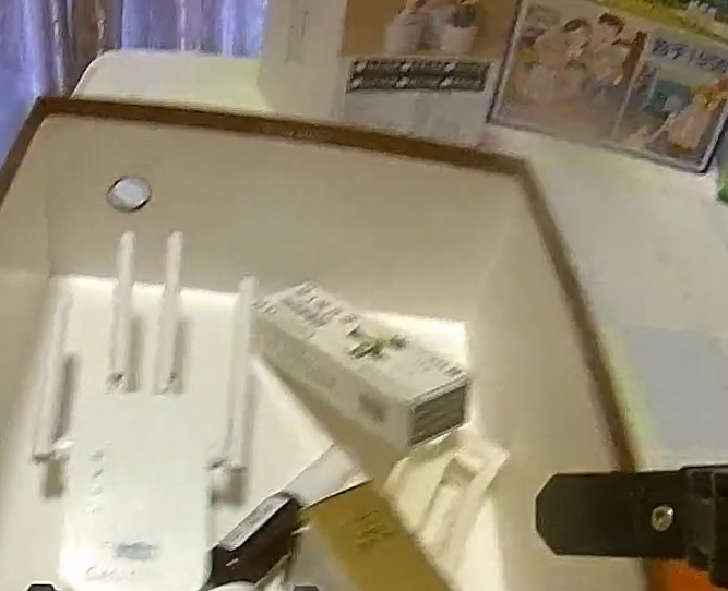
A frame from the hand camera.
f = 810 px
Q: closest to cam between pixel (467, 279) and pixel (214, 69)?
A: pixel (467, 279)
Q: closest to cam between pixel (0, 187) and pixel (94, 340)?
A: pixel (0, 187)
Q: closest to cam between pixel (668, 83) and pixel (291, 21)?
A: pixel (291, 21)
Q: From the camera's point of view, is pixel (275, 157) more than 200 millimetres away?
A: Yes.
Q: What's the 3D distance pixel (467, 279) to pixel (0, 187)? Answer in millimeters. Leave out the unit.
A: 254
